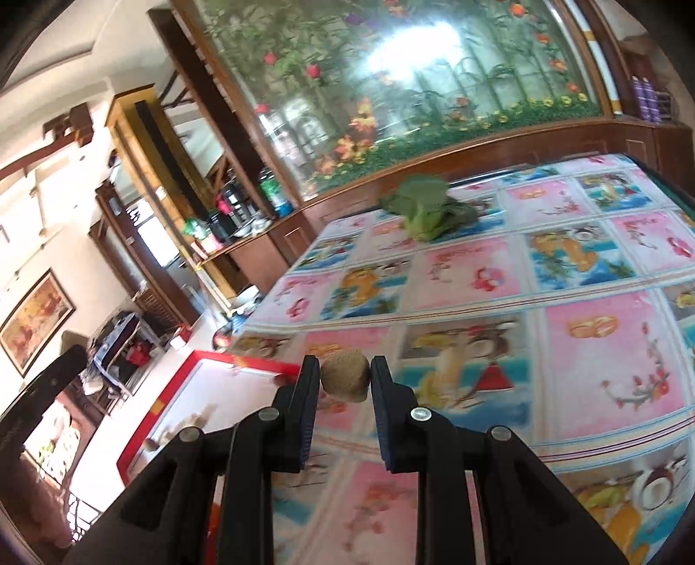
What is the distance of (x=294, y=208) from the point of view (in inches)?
58.83

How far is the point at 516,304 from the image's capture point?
22.2 centimetres

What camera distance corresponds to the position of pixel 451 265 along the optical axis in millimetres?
326

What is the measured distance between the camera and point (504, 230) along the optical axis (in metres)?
0.323

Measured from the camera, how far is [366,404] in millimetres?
226

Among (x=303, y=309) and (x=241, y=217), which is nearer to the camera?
(x=303, y=309)

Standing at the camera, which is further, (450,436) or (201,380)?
(201,380)

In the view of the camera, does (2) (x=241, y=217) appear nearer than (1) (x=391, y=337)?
No

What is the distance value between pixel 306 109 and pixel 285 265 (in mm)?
921

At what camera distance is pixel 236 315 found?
1713mm

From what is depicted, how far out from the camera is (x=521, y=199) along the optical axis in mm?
356

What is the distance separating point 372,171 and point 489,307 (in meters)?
1.184

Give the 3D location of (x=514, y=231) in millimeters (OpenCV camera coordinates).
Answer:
(236, -87, 310)

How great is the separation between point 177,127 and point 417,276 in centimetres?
476.0

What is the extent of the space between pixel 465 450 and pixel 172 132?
2.638 meters

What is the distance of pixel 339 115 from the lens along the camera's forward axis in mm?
1130

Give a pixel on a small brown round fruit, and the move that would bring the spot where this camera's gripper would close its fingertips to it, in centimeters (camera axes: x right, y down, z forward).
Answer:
[345, 381], offset (0.0, 0.2, -1.5)

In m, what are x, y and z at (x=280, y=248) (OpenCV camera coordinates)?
(-0.380, -0.267, 1.543)
